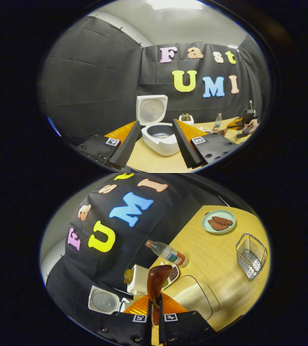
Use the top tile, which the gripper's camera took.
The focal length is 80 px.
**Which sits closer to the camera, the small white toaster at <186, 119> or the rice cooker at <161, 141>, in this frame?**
the rice cooker

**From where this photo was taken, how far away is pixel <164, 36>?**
239.4 centimeters

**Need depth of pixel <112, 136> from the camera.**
7.8 centimeters

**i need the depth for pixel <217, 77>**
83.9 centimeters

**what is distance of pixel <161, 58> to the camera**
119.7 centimeters

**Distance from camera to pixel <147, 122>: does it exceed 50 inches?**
no

